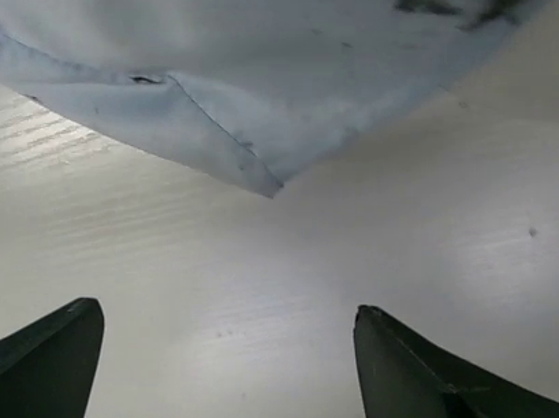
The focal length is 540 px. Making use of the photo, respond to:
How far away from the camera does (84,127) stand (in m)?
0.223

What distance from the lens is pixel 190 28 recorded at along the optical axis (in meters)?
0.207

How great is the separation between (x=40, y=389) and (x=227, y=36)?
0.152 metres

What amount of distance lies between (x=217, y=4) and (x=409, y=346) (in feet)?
0.497

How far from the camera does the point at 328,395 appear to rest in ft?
0.816

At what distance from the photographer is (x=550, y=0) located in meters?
0.210

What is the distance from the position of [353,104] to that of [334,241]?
0.189 feet

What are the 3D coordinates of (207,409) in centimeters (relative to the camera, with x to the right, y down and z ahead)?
(-3.5, 9.8, 25.2)

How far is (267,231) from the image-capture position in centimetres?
23.2

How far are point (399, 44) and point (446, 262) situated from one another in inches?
3.65

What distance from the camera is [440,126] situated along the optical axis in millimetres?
221

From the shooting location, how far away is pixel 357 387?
247mm

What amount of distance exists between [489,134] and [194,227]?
127 mm

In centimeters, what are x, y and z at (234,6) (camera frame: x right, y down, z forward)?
(-1.7, -7.6, 20.6)

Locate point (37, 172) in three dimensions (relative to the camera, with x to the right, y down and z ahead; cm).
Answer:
(-10.5, -1.6, 22.8)

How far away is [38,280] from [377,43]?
0.588 ft

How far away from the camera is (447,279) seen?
23.5cm

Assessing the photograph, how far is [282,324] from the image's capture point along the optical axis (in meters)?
0.241
